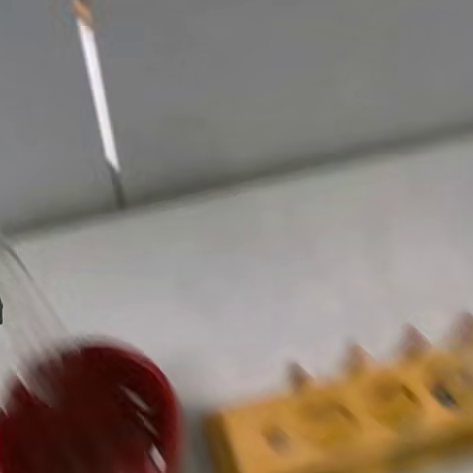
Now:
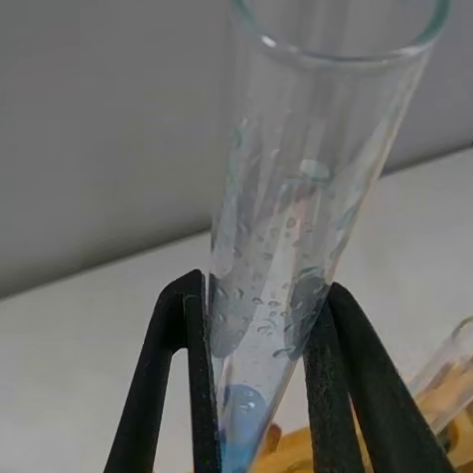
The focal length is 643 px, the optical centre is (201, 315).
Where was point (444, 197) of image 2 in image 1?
out of view
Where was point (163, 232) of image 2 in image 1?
[333, 151]
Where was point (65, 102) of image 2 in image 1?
[292, 6]
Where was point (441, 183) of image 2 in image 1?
out of view
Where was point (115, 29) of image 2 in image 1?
out of view
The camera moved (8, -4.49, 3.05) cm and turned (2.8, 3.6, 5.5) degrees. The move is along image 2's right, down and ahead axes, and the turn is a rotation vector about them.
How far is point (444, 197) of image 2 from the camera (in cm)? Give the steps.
In image 1: out of view, so can't triangulate
Depth by eye ~ 45.4 cm
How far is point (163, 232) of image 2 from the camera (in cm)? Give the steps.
In image 1: (333, 151)
Lens distortion: small
With the camera's turn undone = (333, 151) rotated by (-2.8, -3.6, -5.5) degrees = (276, 176)
Shift in x = 276 - 163 = 113 px
Pixels from centre = 276 - 201 = 75 px
Depth = (focal length * move right - pixels from centre * move ahead) / shift = (643 * 8 - 75 * 3.05) / 113 = (5144 - 228.75) / 113 = 4915.25 / 113 = 43.5 cm
